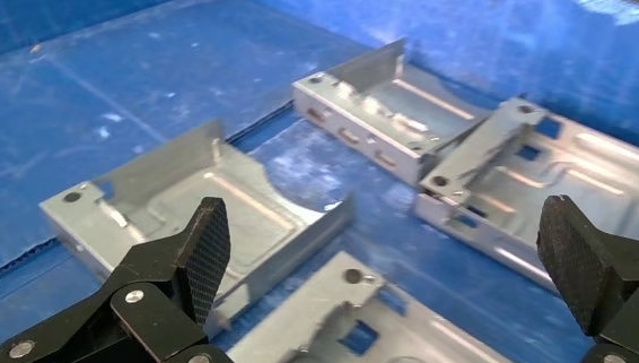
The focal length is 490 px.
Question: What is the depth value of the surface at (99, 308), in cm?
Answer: Approximately 10.8 cm.

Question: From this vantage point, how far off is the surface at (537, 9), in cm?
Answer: Approximately 31.4 cm.

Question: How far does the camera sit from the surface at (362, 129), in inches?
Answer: Approximately 11.7 in.

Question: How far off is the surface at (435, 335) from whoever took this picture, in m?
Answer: Approximately 0.208 m.

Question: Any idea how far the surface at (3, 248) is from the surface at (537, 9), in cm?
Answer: Approximately 34.5 cm.

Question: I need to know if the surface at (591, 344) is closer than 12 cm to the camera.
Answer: No.

